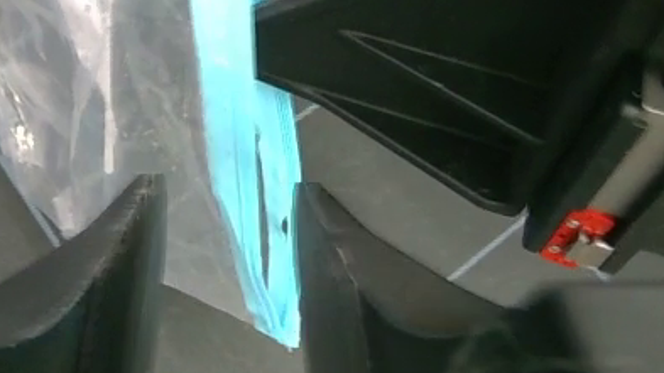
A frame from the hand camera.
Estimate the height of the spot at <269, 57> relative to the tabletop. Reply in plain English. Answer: Measured up from the tabletop, the spot at <269, 57> is at 16.5 centimetres.
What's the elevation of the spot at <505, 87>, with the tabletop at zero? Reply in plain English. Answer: The spot at <505, 87> is 19.6 centimetres above the tabletop.
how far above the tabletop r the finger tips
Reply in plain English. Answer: To bring its tips level with the tabletop, the hand must descend 16.9 centimetres.
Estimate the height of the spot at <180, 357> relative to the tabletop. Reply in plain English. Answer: Relative to the tabletop, the height of the spot at <180, 357> is 0.0 centimetres.
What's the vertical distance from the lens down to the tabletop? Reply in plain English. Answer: The camera is 31.8 centimetres above the tabletop.
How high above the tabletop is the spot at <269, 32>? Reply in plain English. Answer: The spot at <269, 32> is 17.1 centimetres above the tabletop.
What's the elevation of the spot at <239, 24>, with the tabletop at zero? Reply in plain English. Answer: Measured up from the tabletop, the spot at <239, 24> is at 18.0 centimetres.
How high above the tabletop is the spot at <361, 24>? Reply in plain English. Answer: The spot at <361, 24> is 18.8 centimetres above the tabletop.
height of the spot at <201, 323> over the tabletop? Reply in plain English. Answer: Relative to the tabletop, the height of the spot at <201, 323> is 0.0 centimetres.
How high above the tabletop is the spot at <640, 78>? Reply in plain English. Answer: The spot at <640, 78> is 22.5 centimetres above the tabletop.
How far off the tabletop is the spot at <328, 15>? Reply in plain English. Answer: The spot at <328, 15> is 18.5 centimetres above the tabletop.
